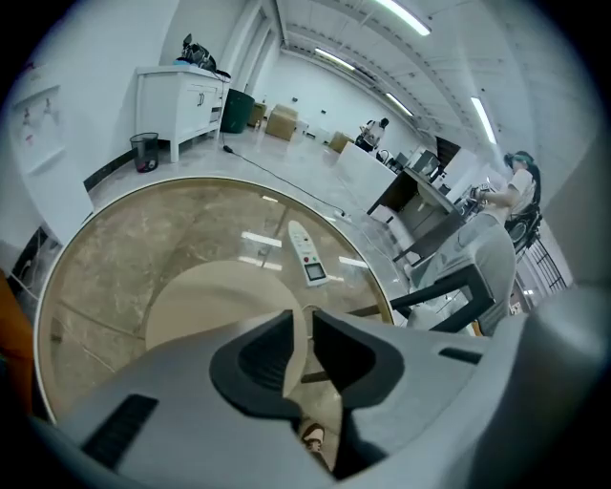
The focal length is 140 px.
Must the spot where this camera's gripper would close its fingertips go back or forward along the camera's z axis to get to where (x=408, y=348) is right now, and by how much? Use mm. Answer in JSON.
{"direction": "back", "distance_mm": 63}

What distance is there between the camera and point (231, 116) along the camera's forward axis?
1.617 meters

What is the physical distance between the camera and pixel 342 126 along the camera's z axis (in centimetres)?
445.1

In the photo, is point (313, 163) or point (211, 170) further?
point (313, 163)

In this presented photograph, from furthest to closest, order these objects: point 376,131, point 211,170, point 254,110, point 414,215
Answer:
point 376,131
point 254,110
point 414,215
point 211,170

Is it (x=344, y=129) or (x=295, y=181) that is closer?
(x=295, y=181)

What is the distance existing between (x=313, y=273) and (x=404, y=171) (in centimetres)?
178.2

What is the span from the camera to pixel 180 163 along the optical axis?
0.941 meters

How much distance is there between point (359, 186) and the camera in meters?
2.404

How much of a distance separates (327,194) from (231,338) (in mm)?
1724

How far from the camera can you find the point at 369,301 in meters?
0.280

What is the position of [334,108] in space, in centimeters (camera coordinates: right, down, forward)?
(107.4, -469.1, 396.8)

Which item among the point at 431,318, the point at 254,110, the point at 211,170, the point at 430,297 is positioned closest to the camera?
the point at 430,297

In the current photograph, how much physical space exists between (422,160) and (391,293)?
5.794 m

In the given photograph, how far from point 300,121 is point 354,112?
2031mm

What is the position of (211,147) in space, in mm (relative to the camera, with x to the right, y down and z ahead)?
(-1062, -1077, 1318)

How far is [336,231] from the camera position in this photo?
35.8cm

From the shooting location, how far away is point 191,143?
121.9 centimetres

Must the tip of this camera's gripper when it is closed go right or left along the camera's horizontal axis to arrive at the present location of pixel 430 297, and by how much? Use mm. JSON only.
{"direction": "right", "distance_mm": 311}

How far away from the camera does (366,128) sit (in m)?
3.058

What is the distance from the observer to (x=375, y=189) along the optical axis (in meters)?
2.426

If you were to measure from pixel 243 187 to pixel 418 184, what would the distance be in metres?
1.672

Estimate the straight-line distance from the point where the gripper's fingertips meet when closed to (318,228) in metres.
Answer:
0.270

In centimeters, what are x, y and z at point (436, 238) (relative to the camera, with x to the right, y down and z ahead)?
(124.1, -2.8, 107.3)

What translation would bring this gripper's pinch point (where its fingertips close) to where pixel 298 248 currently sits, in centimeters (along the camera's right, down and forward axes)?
(-1.7, -4.1, 11.8)

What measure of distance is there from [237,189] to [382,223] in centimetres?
196.7
